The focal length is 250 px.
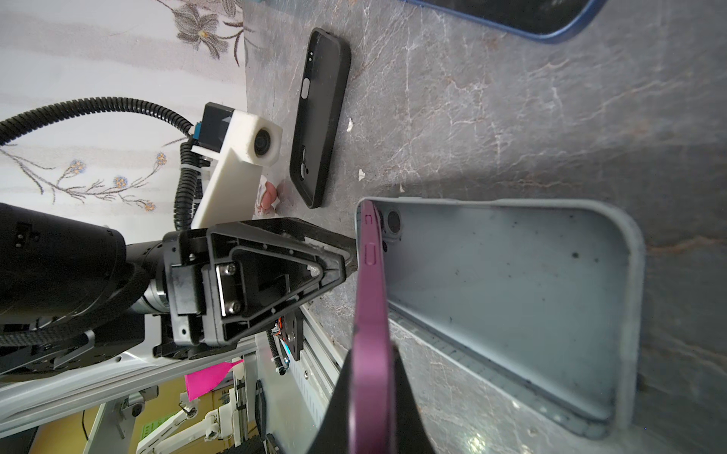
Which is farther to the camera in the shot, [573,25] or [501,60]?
[501,60]

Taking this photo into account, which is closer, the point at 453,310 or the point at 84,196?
the point at 453,310

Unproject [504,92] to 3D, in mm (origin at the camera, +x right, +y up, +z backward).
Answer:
(54, 48, -106)

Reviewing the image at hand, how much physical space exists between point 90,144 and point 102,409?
0.63 metres

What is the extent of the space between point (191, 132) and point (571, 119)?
0.24 meters

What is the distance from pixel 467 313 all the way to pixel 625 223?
0.236ft

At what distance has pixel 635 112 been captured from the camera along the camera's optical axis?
0.246ft

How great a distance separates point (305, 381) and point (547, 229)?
1.179 ft

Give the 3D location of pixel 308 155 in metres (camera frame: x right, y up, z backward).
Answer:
(-0.070, 0.064, -0.282)

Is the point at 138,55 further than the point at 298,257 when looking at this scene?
Yes

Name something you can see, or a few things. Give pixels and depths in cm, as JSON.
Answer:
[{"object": "grey case", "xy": [511, 294], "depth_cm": 10.8}]

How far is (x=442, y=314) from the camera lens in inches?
5.52

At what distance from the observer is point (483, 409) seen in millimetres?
126

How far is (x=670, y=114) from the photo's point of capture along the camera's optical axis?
0.228 feet

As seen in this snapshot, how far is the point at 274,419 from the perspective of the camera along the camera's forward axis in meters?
0.57

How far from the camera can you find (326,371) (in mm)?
289

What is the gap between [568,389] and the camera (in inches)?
3.67

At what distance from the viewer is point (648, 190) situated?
0.07 m
